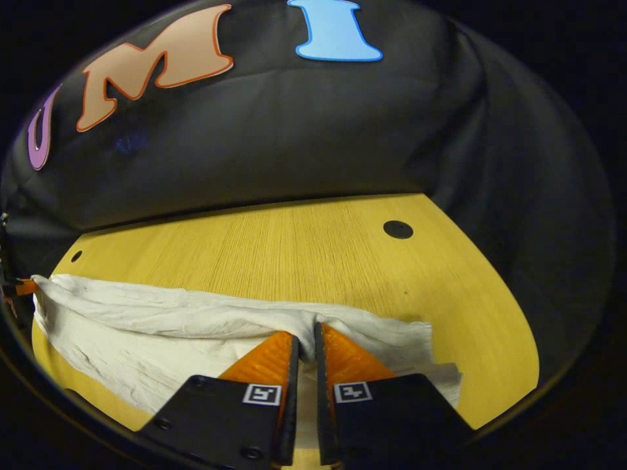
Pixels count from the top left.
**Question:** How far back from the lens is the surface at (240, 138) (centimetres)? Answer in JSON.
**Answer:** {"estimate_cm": 31.3}

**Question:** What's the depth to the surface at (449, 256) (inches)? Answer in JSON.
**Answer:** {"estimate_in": 11.9}

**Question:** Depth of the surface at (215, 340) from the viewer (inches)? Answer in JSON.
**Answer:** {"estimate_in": 6.4}

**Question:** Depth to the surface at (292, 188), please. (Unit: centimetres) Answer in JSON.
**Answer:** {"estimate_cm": 40.4}

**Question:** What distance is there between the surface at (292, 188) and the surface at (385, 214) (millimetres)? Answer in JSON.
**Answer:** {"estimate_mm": 199}

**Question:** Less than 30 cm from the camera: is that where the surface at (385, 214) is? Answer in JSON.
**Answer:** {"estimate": false}

